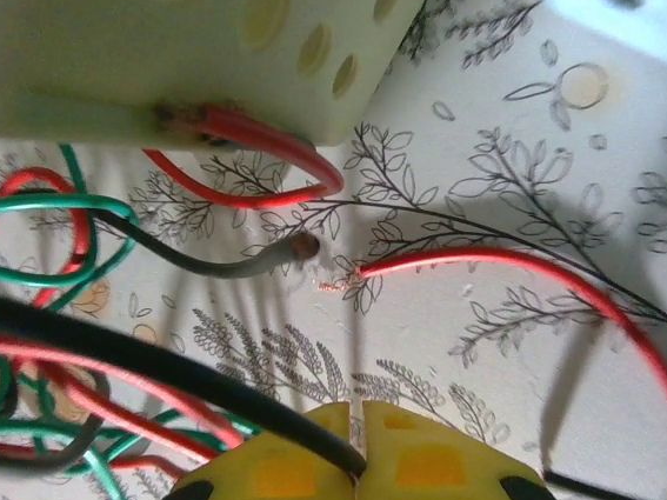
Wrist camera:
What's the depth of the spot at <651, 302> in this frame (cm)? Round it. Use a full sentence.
Looking through the camera, the spot at <651, 302> is about 9 cm away.
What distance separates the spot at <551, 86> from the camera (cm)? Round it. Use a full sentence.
Relative to the camera, the spot at <551, 86> sits at a depth of 9 cm.
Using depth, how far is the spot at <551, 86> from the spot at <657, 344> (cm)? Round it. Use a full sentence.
A string stretched from the spot at <551, 86> to the spot at <657, 344> would measure 6 cm.
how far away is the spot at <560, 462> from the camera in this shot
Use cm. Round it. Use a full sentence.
In camera coordinates, the spot at <560, 462> has a depth of 10 cm.
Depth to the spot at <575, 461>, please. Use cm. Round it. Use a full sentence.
The scene depth at the spot at <575, 461> is 10 cm.
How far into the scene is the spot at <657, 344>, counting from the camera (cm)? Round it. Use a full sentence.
Relative to the camera, the spot at <657, 344> sits at a depth of 9 cm.
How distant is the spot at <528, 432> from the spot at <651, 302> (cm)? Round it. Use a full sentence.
The spot at <651, 302> and the spot at <528, 432> sit about 4 cm from each other.
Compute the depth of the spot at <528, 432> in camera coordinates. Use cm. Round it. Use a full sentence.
From the lens, the spot at <528, 432> is about 10 cm away.
